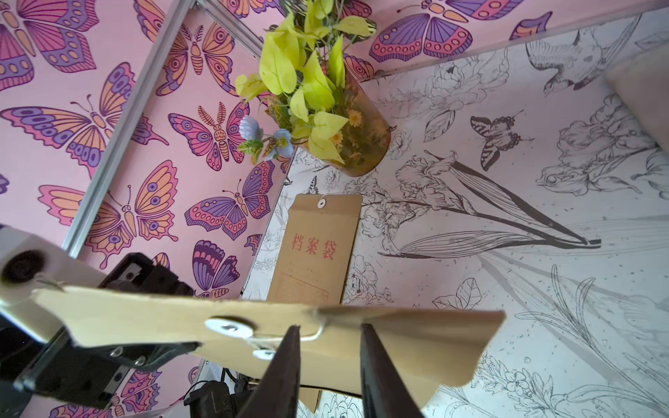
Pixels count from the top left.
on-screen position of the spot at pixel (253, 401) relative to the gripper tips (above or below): below
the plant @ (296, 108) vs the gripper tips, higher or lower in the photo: higher
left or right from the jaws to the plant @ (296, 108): left
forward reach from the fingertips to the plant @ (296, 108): 263 millimetres
